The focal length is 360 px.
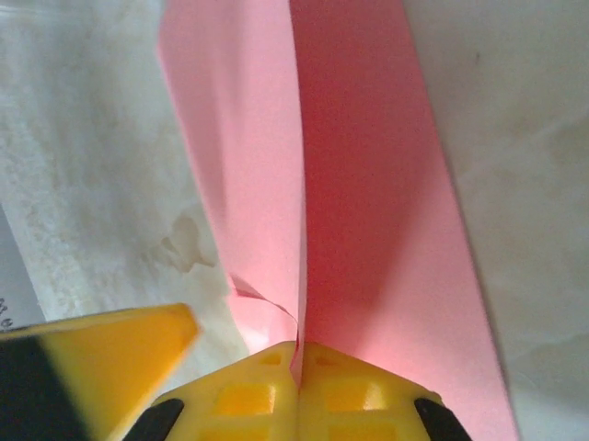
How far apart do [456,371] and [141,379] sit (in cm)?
8.9

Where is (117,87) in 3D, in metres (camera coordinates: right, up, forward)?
(-0.087, 0.067, 0.176)

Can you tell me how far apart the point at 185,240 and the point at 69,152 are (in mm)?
146

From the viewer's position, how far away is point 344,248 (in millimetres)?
105

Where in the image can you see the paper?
[368,184]

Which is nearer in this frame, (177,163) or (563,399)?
(563,399)

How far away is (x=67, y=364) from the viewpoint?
9.9 centimetres

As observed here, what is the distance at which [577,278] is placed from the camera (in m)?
0.069

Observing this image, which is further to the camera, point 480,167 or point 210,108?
point 210,108

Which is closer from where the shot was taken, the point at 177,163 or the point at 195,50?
the point at 195,50

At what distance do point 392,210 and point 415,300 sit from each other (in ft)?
0.080

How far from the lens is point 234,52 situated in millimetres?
114

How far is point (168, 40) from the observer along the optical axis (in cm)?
13.6

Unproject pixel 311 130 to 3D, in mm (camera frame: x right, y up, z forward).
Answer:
(5, 26, 101)

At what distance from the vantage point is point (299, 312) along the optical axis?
126 millimetres

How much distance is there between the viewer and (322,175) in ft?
0.337

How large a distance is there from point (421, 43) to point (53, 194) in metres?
0.334

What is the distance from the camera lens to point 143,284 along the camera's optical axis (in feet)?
0.742
